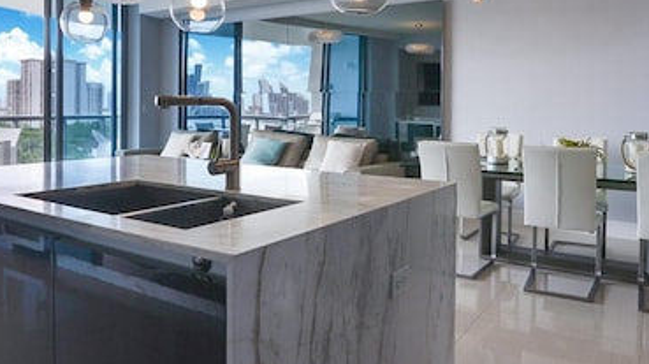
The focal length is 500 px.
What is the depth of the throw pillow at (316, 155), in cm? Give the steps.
Opposite edges: (323, 135), (311, 170)
Actual span ≈ 40.7 cm
Span in the image = sqrt((323 - 311)^2 + (170 - 135)^2) = 37 px
Distance from the camera = focal length * actual span / span in the image = 500 * 40.7 / 37 = 550.0 cm
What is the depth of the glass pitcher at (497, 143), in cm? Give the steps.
Opposite edges: (496, 127), (496, 163)
Actual span ≈ 31.4 cm
Span in the image = 163 - 127 = 36 px
Distance from the camera = focal length * actual span / span in the image = 500 * 31.4 / 36 = 436.1 cm
